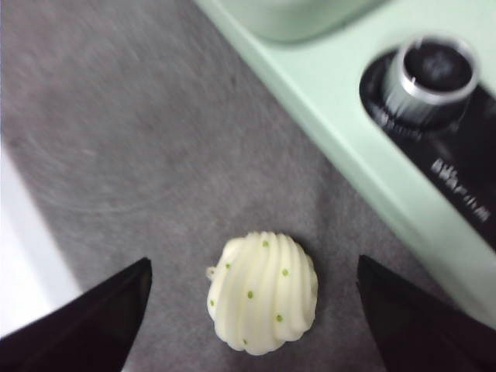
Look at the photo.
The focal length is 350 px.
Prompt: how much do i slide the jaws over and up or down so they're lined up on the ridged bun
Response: 4 mm right and 32 mm down should do it.

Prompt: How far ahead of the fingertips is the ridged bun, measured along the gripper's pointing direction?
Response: Close to 28 mm.

